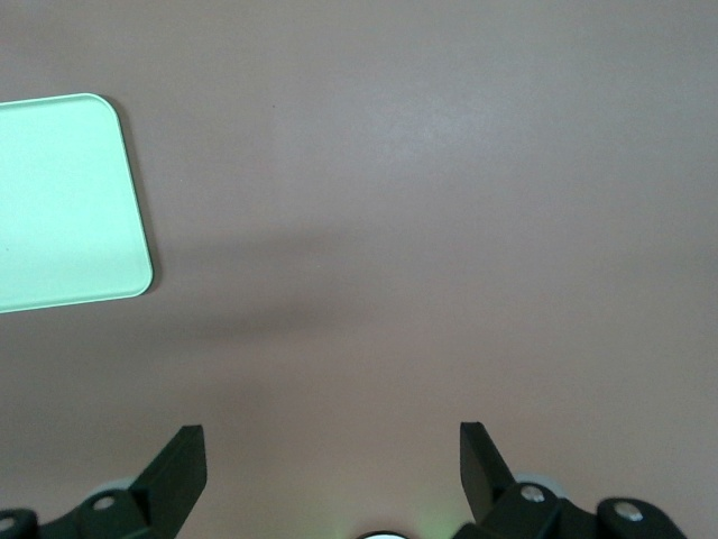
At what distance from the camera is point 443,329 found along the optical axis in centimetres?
62.0

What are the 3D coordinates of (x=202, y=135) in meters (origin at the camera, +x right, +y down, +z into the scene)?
(-0.206, -0.176, 0.558)

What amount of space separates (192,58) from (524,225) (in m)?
0.481

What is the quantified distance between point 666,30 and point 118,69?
0.688 m

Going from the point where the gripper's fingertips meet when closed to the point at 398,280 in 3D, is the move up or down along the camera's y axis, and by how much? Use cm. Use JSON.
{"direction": "up", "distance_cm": 4.8}

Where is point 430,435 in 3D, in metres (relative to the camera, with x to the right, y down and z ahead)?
(0.104, 0.248, 0.656)

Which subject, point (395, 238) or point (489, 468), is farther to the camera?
point (395, 238)

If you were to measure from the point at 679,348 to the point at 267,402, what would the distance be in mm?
611

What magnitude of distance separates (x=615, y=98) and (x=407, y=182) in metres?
0.287

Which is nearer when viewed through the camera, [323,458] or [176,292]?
[176,292]

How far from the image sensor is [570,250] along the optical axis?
0.598 m

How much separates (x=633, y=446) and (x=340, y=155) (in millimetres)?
623

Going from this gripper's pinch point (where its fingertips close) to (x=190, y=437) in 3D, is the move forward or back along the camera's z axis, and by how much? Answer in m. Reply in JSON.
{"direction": "back", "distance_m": 0.026}

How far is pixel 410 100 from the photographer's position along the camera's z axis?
0.553 meters

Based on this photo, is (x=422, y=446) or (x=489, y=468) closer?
(x=489, y=468)

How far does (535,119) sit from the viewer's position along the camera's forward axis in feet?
1.835

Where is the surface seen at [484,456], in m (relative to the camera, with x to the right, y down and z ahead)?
(0.035, 0.053, 0.123)

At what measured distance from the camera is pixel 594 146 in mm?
568

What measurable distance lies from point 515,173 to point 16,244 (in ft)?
2.220

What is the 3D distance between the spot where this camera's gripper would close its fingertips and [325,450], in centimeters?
54.1

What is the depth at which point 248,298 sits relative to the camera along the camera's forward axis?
60.6 cm

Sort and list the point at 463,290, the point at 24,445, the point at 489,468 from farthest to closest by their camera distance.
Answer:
the point at 24,445 > the point at 463,290 > the point at 489,468

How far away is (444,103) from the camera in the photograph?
0.554 meters

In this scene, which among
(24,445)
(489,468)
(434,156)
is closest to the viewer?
(489,468)

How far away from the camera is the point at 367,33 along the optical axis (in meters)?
0.535

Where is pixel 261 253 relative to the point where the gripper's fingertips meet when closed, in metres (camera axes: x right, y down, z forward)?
(-0.125, -0.084, 0.429)

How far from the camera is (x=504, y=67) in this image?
54.5cm
